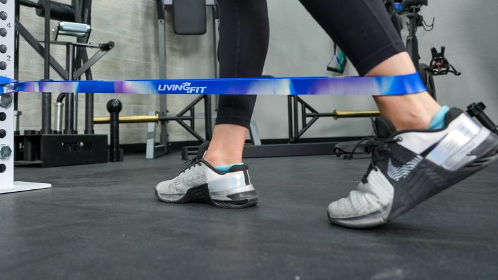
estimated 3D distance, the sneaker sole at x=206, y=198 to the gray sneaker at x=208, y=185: 0.05 metres
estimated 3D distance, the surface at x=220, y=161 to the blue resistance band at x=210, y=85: 0.22 metres
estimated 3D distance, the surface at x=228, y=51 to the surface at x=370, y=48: 0.42 metres
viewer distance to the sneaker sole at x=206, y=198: 1.44 metres
